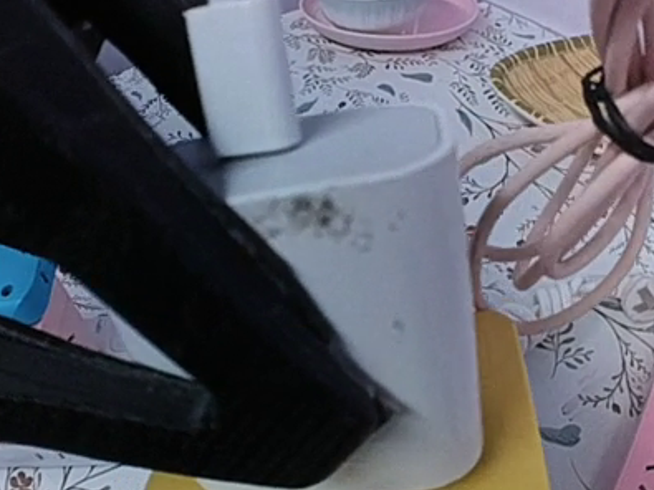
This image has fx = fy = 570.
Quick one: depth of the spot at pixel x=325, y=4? Somewhere near 51.8 cm.
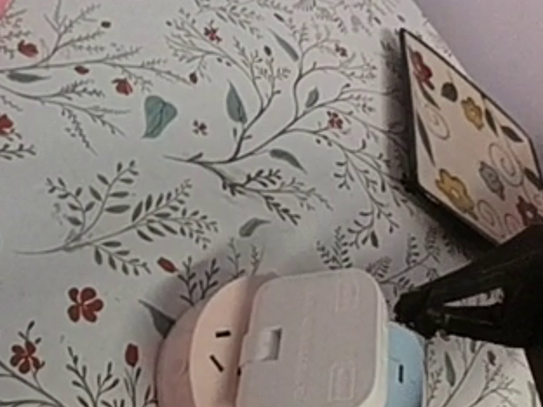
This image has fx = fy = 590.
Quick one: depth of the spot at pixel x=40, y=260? Somewhere near 23.3 cm.
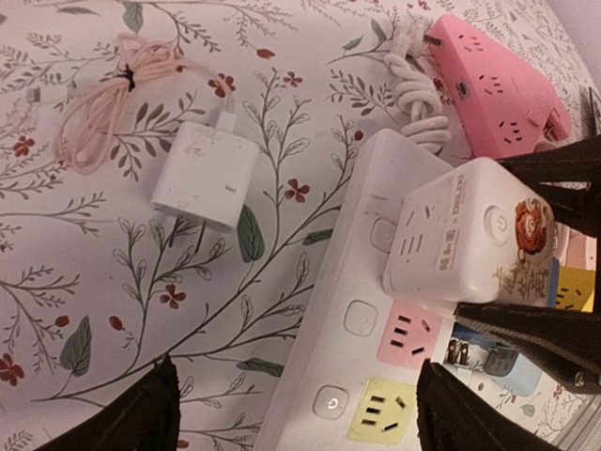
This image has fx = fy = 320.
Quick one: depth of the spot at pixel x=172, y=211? Somewhere near 13.7 cm.
